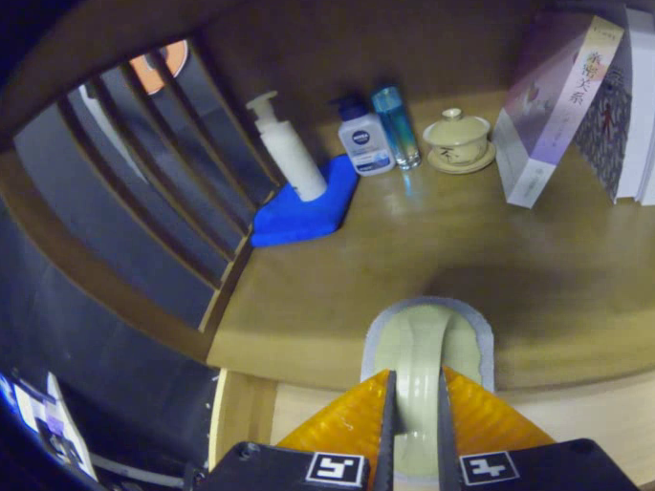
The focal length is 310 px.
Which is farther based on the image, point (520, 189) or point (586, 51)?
point (520, 189)

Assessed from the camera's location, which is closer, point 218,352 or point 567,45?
point 567,45

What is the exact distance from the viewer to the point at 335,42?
0.995ft

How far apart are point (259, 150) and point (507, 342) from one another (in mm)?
446

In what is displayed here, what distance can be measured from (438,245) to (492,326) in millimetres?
109

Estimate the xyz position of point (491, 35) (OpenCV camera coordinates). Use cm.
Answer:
(16.2, -28.8, 23.7)

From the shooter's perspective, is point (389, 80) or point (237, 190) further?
point (237, 190)

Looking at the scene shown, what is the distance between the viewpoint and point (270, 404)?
35.9 cm

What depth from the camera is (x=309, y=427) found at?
90 millimetres

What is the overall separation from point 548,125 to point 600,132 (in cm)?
10.5

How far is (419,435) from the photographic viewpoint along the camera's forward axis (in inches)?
3.92

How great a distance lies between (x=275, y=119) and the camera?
0.353m

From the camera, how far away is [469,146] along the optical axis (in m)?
0.305

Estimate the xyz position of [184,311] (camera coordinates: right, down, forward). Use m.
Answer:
(-0.172, 0.083, 0.321)

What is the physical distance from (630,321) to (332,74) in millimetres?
445

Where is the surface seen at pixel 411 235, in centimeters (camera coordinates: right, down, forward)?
(8.5, -1.2, 30.7)

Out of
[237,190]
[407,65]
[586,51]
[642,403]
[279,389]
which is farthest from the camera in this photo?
[237,190]

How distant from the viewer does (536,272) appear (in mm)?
210

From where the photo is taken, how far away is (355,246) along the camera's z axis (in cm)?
33.3

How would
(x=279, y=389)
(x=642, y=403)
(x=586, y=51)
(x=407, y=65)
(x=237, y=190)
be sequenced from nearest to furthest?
(x=586, y=51)
(x=642, y=403)
(x=407, y=65)
(x=279, y=389)
(x=237, y=190)

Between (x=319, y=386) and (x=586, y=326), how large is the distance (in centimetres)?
22.4

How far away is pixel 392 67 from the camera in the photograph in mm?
315

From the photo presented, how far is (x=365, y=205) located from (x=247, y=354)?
0.792 ft
